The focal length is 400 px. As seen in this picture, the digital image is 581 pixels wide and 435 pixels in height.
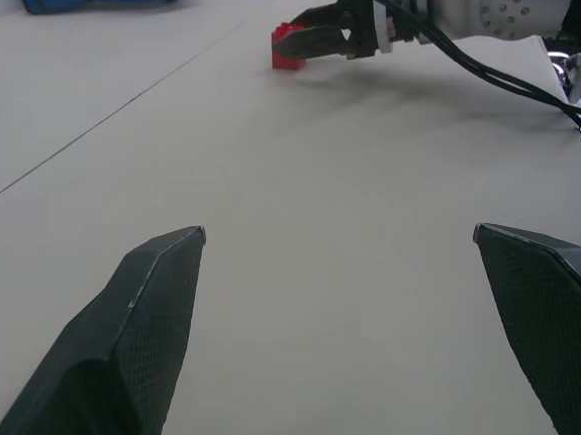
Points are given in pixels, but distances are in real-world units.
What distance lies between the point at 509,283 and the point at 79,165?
0.969 feet

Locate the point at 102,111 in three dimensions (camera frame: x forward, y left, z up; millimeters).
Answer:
(358, 170, 96)

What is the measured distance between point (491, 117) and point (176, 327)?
351 millimetres

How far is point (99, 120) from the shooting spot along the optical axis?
34.5 cm

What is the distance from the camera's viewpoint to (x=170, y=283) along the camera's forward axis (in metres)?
0.078

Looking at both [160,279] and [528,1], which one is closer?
[160,279]

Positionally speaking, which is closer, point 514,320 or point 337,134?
point 514,320

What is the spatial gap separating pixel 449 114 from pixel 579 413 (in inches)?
12.72

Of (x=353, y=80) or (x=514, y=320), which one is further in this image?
(x=353, y=80)

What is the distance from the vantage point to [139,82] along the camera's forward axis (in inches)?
16.10

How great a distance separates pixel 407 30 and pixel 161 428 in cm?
37.1

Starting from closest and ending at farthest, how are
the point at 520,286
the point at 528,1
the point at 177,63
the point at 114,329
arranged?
the point at 114,329 → the point at 520,286 → the point at 528,1 → the point at 177,63

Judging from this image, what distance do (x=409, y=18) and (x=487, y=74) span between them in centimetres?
9.0

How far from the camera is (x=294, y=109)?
36.0cm

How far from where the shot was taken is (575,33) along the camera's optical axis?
12.56 inches

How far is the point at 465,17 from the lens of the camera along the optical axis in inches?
13.27

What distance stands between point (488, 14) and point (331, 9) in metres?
0.137

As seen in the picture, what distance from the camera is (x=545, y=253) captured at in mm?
74

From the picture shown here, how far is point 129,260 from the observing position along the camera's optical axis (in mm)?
74

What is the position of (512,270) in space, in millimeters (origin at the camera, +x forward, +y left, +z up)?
(85, -48, -12)

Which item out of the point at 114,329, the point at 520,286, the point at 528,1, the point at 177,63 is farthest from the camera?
the point at 177,63

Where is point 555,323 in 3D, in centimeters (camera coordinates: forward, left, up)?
(7.0, -4.7, -1.9)

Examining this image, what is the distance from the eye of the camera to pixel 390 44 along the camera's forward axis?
366 millimetres
